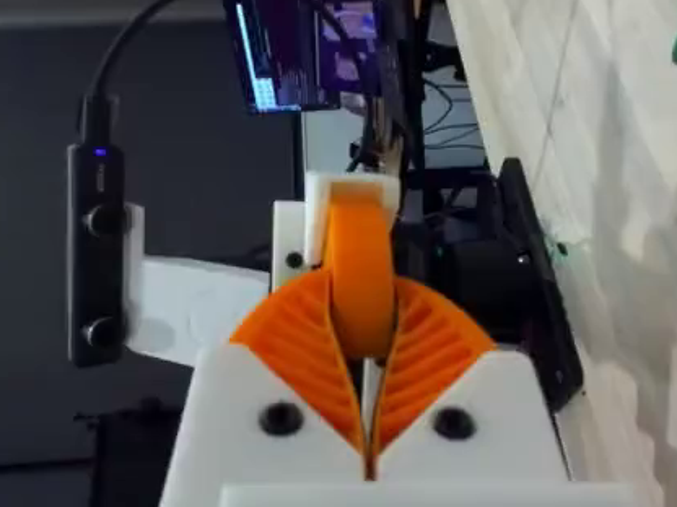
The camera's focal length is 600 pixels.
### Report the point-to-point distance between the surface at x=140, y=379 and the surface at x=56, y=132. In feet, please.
It comes to 3.2 feet.

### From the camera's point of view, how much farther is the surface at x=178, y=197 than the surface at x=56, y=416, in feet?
The surface at x=178, y=197 sits 1.4 feet further back.

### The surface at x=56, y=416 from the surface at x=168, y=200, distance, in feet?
About 2.8 feet apart.

